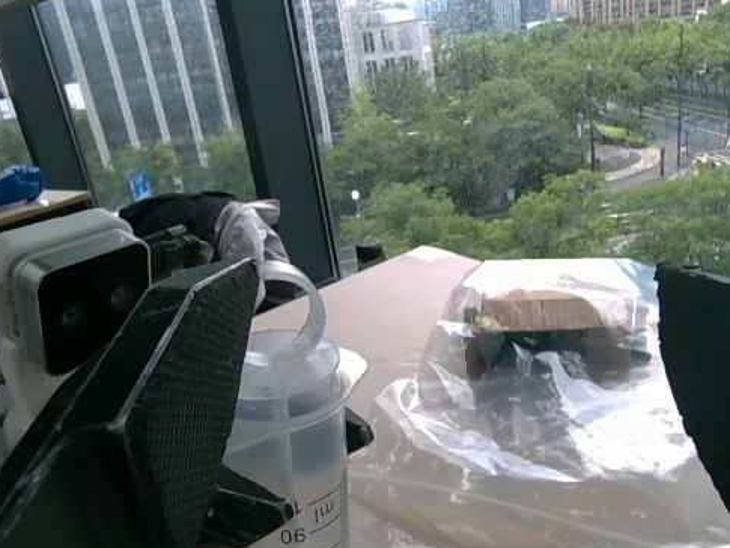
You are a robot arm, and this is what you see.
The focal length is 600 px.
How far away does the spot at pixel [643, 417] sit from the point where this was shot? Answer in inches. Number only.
15.0

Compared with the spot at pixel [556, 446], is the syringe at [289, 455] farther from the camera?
No

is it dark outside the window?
no, it's daylight

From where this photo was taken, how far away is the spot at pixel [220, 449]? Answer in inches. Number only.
3.3

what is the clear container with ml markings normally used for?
it's normally used for measuring out liquid.

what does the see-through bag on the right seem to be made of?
clear thin plastic

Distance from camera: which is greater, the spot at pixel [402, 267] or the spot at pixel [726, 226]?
spot at pixel [726, 226]

